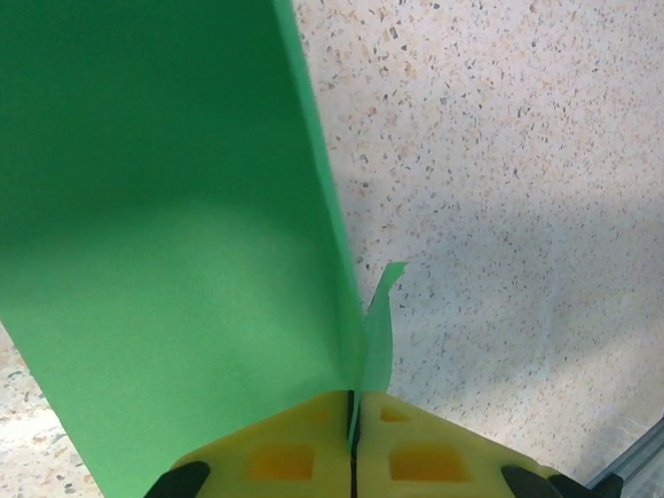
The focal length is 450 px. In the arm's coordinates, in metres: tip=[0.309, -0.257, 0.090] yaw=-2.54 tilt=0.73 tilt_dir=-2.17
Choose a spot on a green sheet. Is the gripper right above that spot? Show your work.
Green sheet: at (168, 281)
Going straight down, the gripper lands at: (212, 315)
Error right in the picture ~ -0.013 m
Error up in the picture ~ 0.015 m
Picture right, in the arm's axes = (cos(yaw), sin(yaw)) = (cos(-2.54), sin(-2.54)) = (-0.824, -0.566)
Picture up, in the arm's axes = (-sin(yaw), cos(yaw)) = (0.566, -0.824)
Move = error right * picture right + error up * picture up = -0.013 * (-0.824, -0.566) + 0.015 * (0.566, -0.824) = (0.019, -0.005) m
Goal = tip + move = (0.309, -0.257) + (0.019, -0.005) = (0.328, -0.262) m
Length of the move = sqrt(0.019**2 + (-0.005)**2) = 0.01965 m
Lined up (within 0.02 m)? 0.01965 < 0.02, so yes
